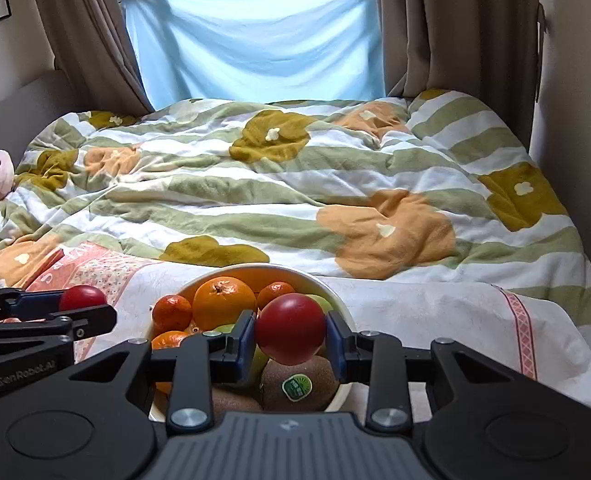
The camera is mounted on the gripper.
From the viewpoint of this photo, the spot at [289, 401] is 9.0 inches away.
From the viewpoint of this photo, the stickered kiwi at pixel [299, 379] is 9.3 inches away.
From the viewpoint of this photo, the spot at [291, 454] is 1.9 inches away.
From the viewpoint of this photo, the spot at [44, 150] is 41.7 inches away.
